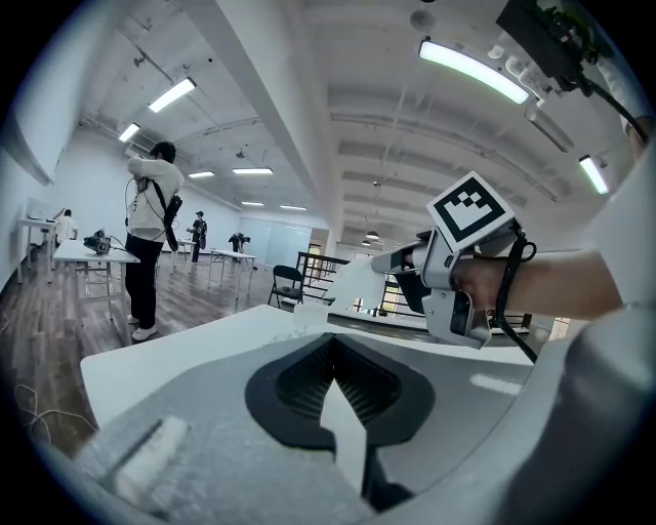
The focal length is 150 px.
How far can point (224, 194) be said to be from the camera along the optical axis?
4630 millimetres

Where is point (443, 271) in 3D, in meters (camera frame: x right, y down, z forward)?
(0.105, 0.011, 0.125)

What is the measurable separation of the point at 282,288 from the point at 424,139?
12.220 ft

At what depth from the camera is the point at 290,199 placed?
16.021ft

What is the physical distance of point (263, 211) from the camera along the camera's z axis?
4999 millimetres

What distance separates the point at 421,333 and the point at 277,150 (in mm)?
5143

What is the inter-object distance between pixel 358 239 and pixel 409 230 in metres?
2.01

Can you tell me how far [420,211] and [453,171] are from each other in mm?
2325

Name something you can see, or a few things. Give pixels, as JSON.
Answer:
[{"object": "white wet wipe", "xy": [354, 284]}]

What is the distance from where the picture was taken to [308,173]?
2.02 m

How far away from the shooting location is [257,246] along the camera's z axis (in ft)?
16.39

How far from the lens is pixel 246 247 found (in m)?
4.93

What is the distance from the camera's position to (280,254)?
5089 millimetres

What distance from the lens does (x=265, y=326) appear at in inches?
17.03

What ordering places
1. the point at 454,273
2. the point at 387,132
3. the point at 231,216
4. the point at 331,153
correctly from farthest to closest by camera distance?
the point at 231,216 > the point at 331,153 > the point at 387,132 > the point at 454,273

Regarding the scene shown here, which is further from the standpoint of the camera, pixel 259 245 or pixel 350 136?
pixel 259 245

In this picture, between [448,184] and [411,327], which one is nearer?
[411,327]

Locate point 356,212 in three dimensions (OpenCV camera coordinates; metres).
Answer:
(0.922, -1.665, 5.353)
